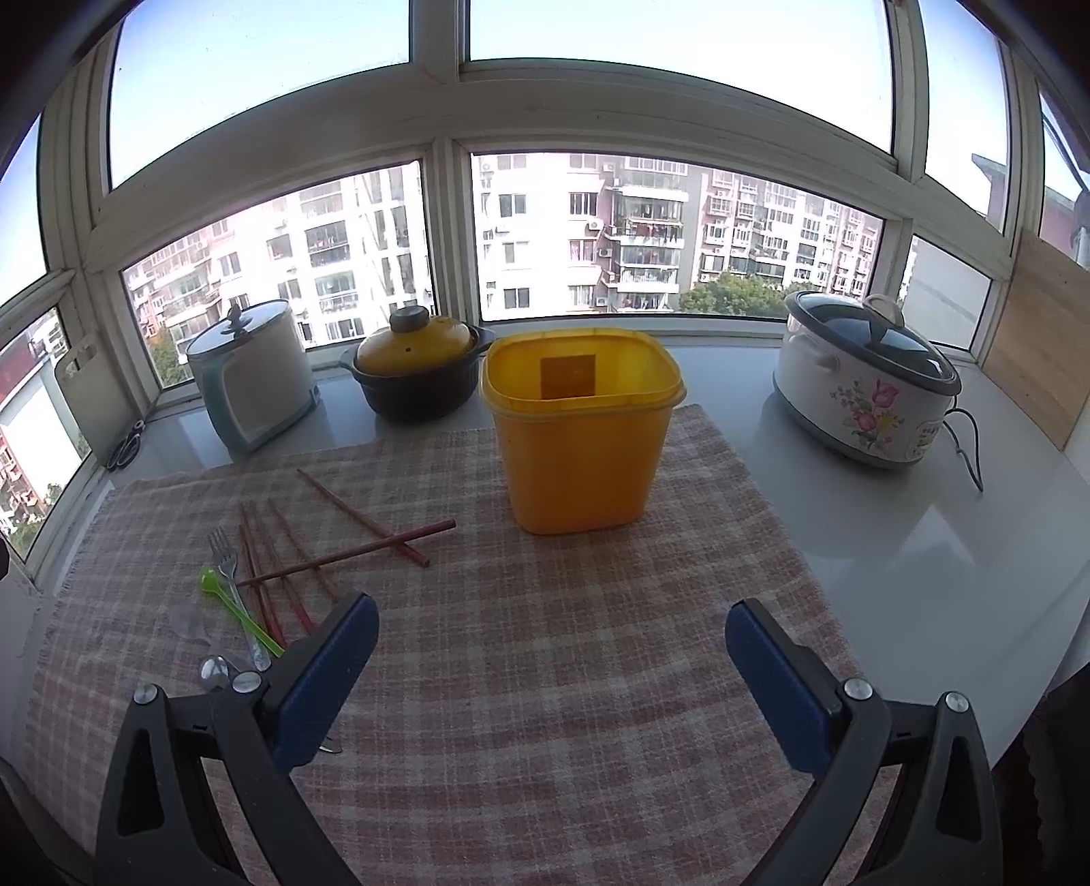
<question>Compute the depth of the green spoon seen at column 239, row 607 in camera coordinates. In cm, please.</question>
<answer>Approximately 28.6 cm</answer>
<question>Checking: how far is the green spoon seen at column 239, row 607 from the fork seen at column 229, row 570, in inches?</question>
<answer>Approximately 2.1 in</answer>
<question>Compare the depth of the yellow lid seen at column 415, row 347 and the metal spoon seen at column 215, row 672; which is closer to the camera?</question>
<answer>The metal spoon</answer>
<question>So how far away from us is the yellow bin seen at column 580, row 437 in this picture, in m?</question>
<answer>Approximately 0.276 m</answer>
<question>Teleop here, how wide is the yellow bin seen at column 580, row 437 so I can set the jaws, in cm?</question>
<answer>Approximately 12.4 cm</answer>
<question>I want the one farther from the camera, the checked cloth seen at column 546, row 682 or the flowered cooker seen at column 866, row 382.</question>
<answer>The flowered cooker</answer>
